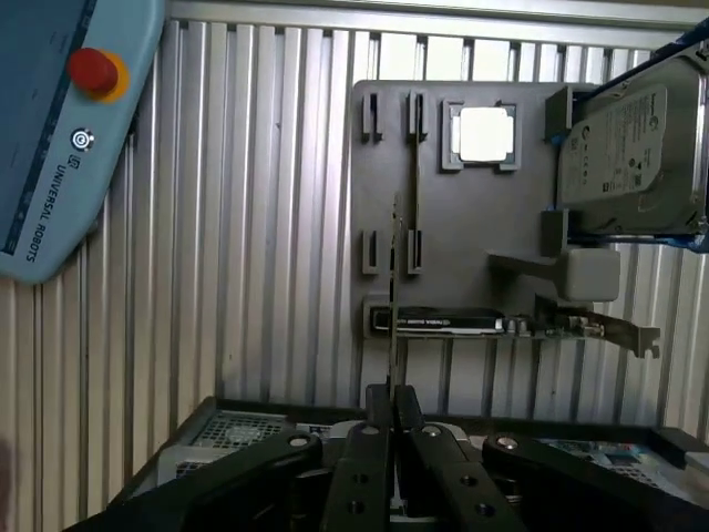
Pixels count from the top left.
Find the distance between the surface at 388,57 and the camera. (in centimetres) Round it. Roughly 36 centimetres
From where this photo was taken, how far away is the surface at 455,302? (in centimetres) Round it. Roughly 37 centimetres
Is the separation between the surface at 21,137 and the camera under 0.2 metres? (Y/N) N
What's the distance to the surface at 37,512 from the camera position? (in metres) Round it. Roughly 0.39 metres
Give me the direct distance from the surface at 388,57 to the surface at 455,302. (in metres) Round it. Roughly 0.21 metres
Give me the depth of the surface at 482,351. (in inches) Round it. Roughly 15 inches
